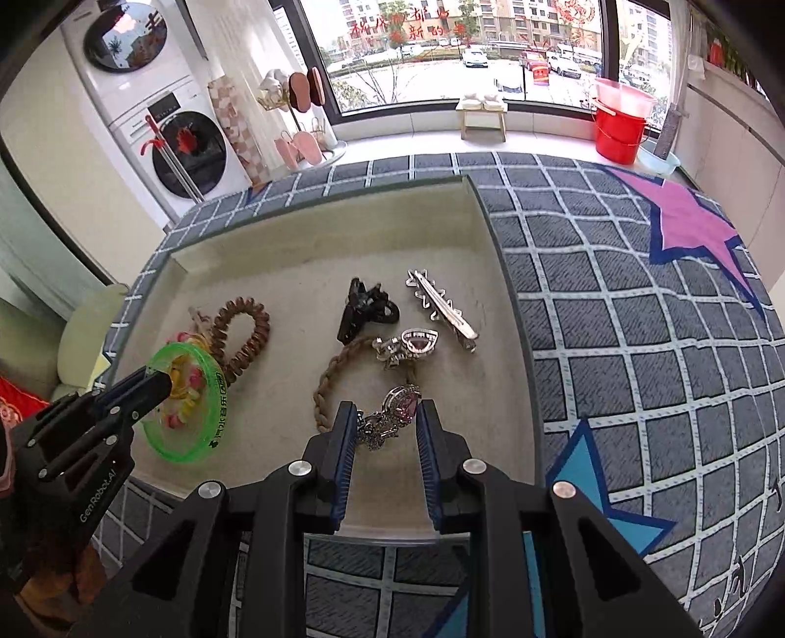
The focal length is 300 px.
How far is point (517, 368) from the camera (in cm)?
12.0
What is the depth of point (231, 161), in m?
1.353
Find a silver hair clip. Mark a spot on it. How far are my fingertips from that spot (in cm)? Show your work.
Where the fingertips would meet: pixel (386, 418), depth ≈ 12.9 cm
Silver hair clip: pixel (415, 344), depth ≈ 15.2 cm
Ahead = object depth - fingertip depth = 15.2 - 12.9 = 2.3 cm
Right of the fingertips ≈ 1.5 cm
Down from the fingertips ≈ -3.2 cm
Distance = √(ahead² + right² + down²) = √(2.3² + 1.5² + (-3.2)²) = 4.2 cm
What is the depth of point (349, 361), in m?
0.161
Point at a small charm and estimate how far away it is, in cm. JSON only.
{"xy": [418, 280], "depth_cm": 17.5}
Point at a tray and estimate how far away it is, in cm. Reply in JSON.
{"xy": [295, 260], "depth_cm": 22.0}
